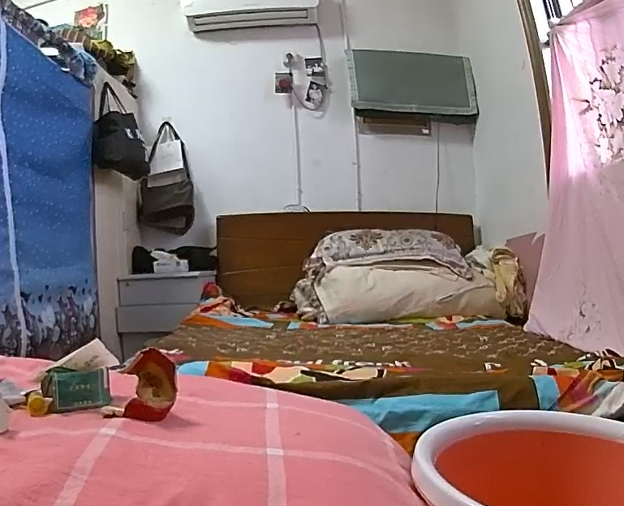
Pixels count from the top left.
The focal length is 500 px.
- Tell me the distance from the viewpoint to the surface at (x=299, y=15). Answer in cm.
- about 277.1 cm
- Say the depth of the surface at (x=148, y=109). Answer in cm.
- about 282.9 cm
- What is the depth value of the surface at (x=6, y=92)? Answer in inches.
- about 51.3 in
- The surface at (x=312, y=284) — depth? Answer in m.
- about 2.319 m
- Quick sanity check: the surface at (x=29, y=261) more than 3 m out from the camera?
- no
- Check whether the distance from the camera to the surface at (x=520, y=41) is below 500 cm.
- yes
